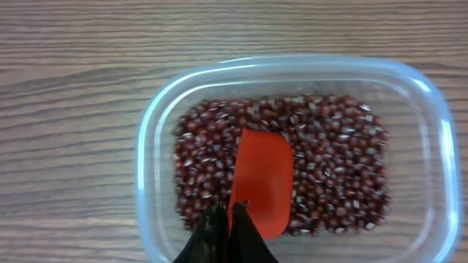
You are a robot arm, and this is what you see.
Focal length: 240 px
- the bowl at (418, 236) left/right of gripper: right
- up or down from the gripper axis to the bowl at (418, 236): down
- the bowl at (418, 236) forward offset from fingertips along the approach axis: 6 centimeters
